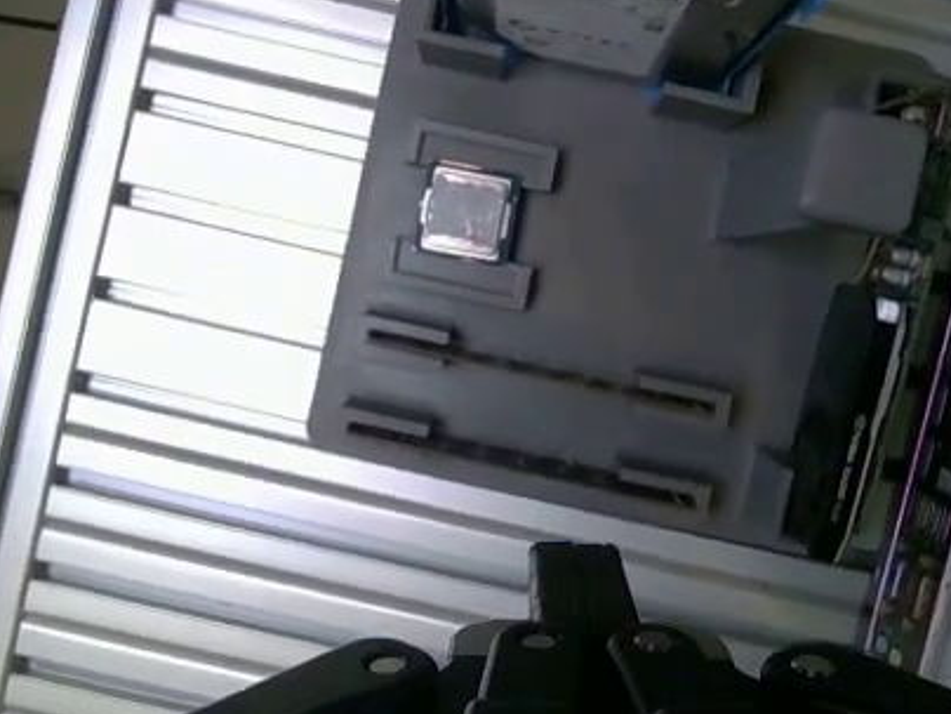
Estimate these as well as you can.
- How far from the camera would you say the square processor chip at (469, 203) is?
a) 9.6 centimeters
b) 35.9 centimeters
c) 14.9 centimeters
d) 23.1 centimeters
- b) 35.9 centimeters
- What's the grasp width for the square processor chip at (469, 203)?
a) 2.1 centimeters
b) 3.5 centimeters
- b) 3.5 centimeters
